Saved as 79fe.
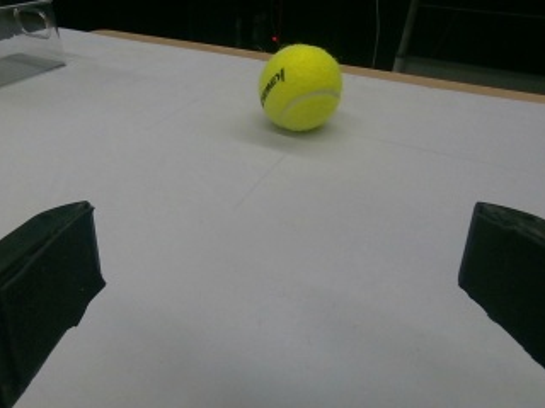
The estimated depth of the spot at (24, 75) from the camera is 15.2 inches.
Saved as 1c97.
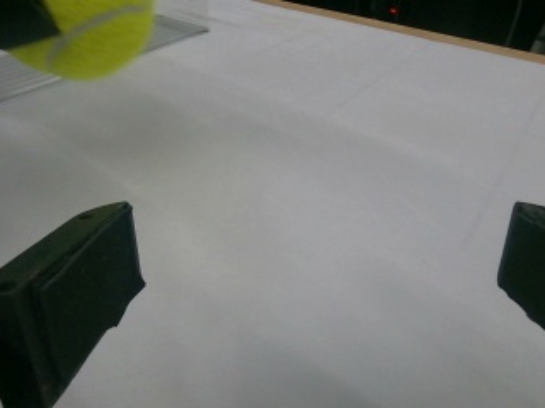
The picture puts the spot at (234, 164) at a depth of 8.6 inches.
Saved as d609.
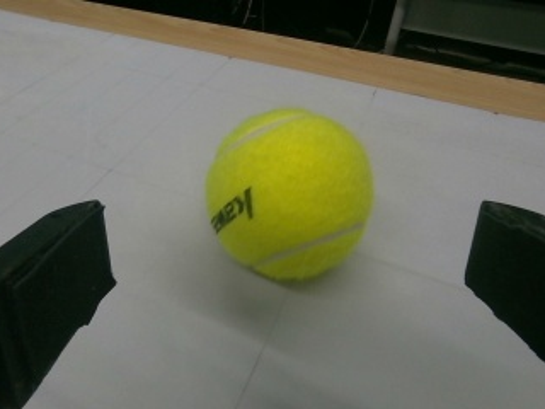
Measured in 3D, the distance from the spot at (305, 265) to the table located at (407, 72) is 10.0 inches.
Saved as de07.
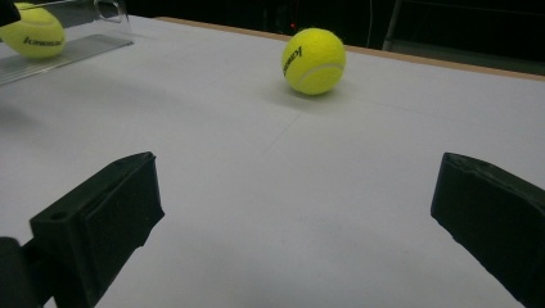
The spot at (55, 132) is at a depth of 9.4 inches.
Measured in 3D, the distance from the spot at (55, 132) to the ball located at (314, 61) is 9.3 inches.
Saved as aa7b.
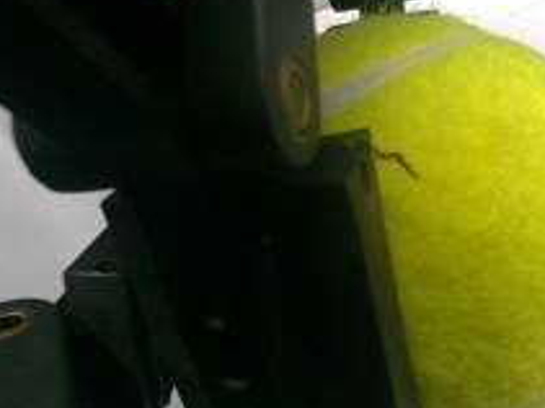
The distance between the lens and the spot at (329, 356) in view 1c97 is 5.1 inches.
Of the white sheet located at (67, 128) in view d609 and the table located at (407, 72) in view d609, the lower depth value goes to the white sheet.
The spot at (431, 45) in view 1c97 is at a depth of 14.9 inches.
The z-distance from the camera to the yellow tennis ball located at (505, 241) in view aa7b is 2.0 inches.
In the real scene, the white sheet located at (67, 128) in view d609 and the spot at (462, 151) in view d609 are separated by 9.8 inches, point to point.
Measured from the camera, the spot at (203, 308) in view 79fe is 6.4 inches away.
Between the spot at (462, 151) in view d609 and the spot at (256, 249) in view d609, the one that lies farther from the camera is the spot at (462, 151) in view d609.
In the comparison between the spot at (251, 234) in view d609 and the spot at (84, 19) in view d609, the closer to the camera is the spot at (251, 234) in view d609.
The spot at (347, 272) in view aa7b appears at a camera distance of 2.0 inches.
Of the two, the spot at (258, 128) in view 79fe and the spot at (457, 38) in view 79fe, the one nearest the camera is the spot at (258, 128) in view 79fe.
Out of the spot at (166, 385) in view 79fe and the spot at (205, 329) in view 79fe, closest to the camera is the spot at (166, 385) in view 79fe.
